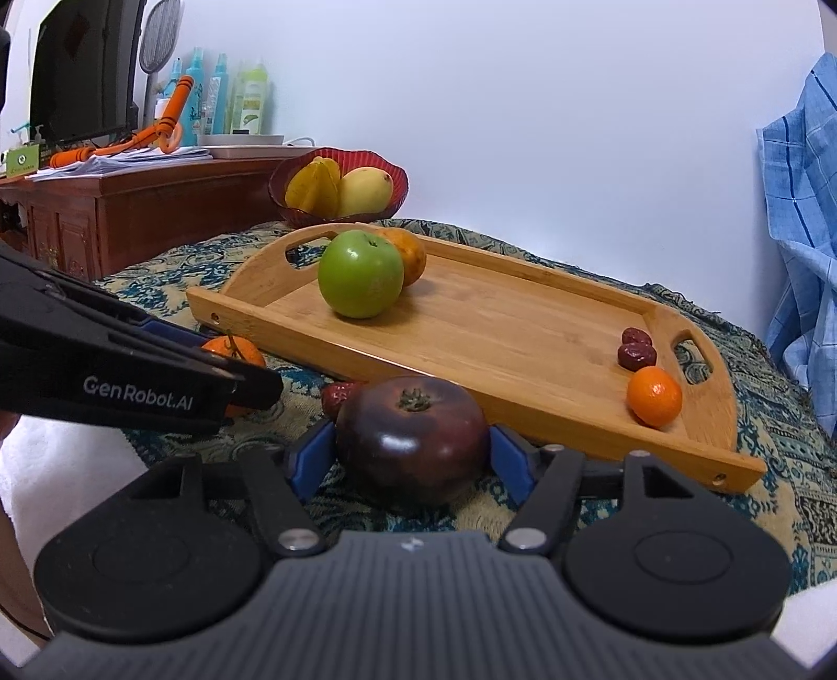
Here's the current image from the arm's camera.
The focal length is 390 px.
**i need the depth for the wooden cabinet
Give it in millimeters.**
431 millimeters

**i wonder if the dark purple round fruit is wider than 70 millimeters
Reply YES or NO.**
NO

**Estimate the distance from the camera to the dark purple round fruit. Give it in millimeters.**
126 millimeters

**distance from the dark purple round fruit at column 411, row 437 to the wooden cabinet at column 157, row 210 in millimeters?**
508 millimeters

